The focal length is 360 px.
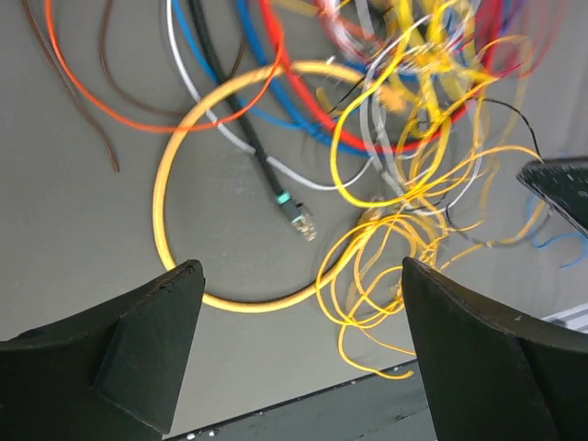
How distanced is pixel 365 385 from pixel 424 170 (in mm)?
209

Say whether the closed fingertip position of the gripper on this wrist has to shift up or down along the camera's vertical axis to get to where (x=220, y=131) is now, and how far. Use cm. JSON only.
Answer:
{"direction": "up", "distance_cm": 7.5}

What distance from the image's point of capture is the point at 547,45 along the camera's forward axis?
0.37 meters

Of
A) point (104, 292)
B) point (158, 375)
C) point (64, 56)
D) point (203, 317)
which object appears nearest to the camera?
point (158, 375)

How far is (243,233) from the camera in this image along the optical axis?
24.8 cm

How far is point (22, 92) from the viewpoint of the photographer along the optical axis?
0.571 ft

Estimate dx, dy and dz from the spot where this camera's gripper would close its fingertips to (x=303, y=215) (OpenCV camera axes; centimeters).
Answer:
(0.3, -2.3, 10.7)

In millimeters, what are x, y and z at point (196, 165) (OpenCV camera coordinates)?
(-64, -34, 223)

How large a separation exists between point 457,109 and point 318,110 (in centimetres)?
15.9

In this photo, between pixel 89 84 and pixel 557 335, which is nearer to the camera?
pixel 557 335

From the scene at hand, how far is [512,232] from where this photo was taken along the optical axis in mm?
414

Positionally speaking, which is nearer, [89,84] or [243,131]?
[89,84]

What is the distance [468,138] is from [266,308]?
0.808ft

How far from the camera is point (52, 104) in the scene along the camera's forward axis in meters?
0.18

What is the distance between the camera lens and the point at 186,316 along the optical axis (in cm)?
12.8

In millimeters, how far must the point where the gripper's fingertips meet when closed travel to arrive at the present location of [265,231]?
111

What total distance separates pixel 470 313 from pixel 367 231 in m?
0.20

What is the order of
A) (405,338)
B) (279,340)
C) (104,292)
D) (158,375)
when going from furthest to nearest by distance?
(405,338) → (279,340) → (104,292) → (158,375)

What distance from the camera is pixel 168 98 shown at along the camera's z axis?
8.15 inches

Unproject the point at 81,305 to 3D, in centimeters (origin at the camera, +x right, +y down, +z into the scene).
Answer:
(-12.7, 4.9, 20.8)

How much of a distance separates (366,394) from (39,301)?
282 mm

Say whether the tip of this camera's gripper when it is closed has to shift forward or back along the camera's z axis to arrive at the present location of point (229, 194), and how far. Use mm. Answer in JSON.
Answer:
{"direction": "forward", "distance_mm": 88}

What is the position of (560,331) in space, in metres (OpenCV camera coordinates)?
(0.055, 0.023, 0.075)

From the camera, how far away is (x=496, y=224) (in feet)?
1.29

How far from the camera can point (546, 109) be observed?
0.40 metres

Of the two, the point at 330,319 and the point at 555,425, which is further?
the point at 330,319

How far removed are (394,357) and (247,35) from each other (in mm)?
313
